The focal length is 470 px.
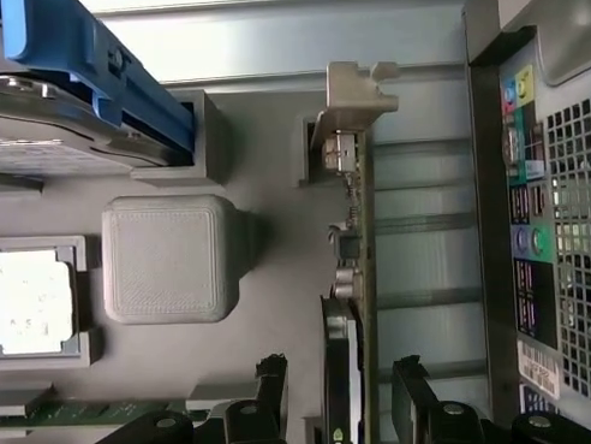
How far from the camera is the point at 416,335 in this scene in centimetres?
24.9

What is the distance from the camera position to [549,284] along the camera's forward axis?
19.6 centimetres

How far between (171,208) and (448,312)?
0.186 meters

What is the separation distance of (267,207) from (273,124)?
0.043 meters

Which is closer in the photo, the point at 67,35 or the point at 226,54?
the point at 67,35

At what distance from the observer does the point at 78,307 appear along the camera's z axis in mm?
238

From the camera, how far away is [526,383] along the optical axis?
0.223 meters

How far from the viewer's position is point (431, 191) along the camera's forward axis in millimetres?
248

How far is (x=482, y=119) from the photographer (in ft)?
0.755

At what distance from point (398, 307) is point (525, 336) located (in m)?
0.063

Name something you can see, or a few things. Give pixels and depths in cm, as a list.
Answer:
- blue rail (96, 52): 10.7 cm
- square silver processor chip (28, 308): 23.2 cm
- gpu (347, 235): 17.3 cm
- grey moulded holder (167, 259): 10.5 cm
- green memory stick (66, 413): 23.2 cm

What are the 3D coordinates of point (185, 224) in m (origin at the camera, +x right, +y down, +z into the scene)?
(-0.024, 0.001, 0.105)

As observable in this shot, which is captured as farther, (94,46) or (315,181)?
(315,181)

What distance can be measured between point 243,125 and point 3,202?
12.9 cm

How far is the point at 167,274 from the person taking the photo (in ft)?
0.345

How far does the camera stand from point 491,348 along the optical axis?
0.231 m

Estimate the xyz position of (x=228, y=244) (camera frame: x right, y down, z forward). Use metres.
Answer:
(-0.015, 0.005, 0.109)

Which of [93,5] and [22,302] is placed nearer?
[22,302]
